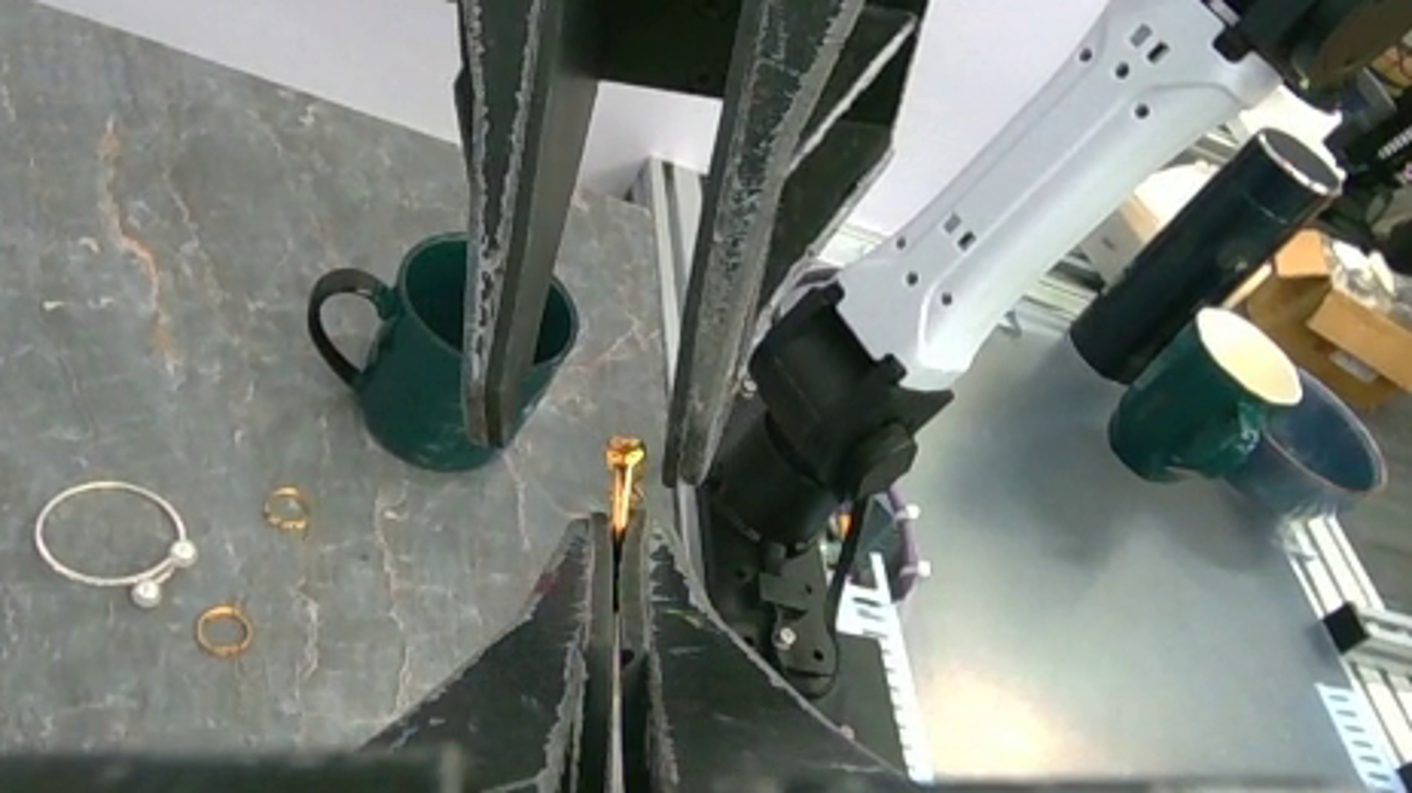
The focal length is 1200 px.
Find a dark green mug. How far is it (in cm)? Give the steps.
Pixel: (1200, 401)
Edges: (1141, 474), (1265, 336)
Span in pixels = sqrt((1265 - 1141)^2 + (474 - 336)^2) = 186 px
True span ≈ 12.7 cm
Depth = focal length * true span / span in pixels = 1200 * 12.7 / 186 = 81.9 cm
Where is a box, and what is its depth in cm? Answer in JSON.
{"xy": [1340, 340], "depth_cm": 285.3}
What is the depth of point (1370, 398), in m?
2.92
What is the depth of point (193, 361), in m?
0.57
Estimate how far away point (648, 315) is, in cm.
74.5
